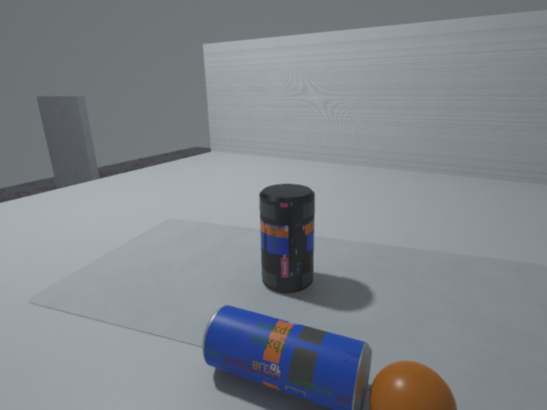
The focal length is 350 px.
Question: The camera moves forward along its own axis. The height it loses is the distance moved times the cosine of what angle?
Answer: 71 deg

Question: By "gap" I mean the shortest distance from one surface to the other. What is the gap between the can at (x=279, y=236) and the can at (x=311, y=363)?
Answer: 90 millimeters

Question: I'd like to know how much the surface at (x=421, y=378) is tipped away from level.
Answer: 9 deg

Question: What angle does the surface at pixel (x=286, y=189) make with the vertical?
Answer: 90 deg

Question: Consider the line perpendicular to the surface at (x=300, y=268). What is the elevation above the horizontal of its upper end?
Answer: 0 deg

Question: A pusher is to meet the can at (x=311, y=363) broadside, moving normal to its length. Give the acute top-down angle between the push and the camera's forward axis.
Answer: 24 deg

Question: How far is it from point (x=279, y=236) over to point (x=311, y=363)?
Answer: 163 millimeters

